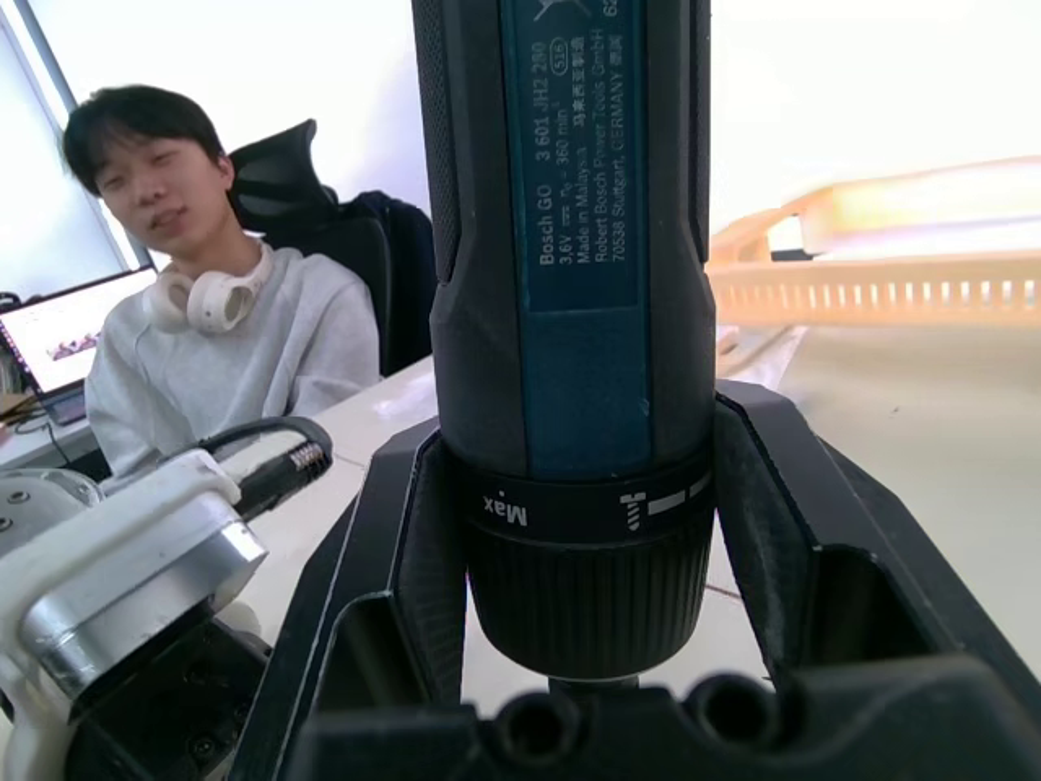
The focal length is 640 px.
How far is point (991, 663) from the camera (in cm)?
5.4
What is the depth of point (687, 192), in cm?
7.0
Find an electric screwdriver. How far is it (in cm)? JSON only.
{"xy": [565, 106], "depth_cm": 6.5}
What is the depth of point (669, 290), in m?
0.072
